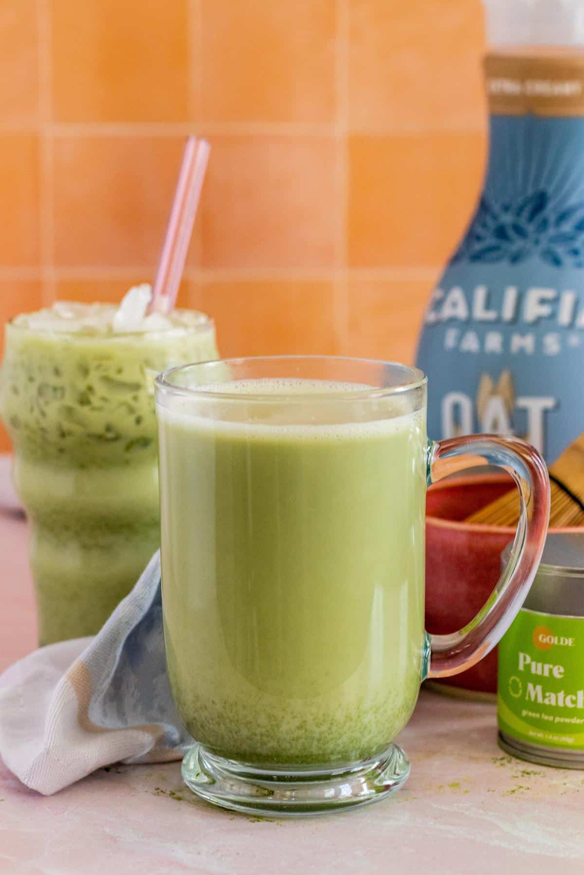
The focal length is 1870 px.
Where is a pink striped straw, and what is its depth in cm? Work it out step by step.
Location: (179, 224)
Endpoints: (160, 311), (199, 140)
Size in pixels = sqrt((199 - 160)^2 + (311 - 140)^2) = 175 px
True size: about 6.4 cm
Depth = focal length * true size / size in pixels = 1870 * 6.4 / 175 = 68.4 cm
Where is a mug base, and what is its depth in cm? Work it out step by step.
Location: (293, 784)
Endpoints: (187, 784), (404, 782)
Size in pixels = sqrt((404 - 187)^2 + (784 - 782)^2) = 217 px
True size: about 6.6 cm
Depth = focal length * true size / size in pixels = 1870 * 6.6 / 217 = 56.9 cm
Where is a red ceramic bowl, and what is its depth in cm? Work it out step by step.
Location: (462, 565)
Endpoints: (462, 478), (466, 690)
Size in pixels = sqrt((466 - 462)^2 + (690 - 478)^2) = 212 px
True size: about 7.3 cm
Depth = focal length * true size / size in pixels = 1870 * 7.3 / 212 = 64.4 cm
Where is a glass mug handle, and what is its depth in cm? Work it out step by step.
Location: (521, 551)
Endpoints: (474, 664), (507, 440)
Size in pixels = sqrt((507 - 474)^2 + (664 - 440)^2) = 226 px
True size: about 7.0 cm
Depth = focal length * true size / size in pixels = 1870 * 7.0 / 226 = 57.9 cm
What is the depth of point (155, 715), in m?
0.613
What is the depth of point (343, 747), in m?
0.561
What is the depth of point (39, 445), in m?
0.665
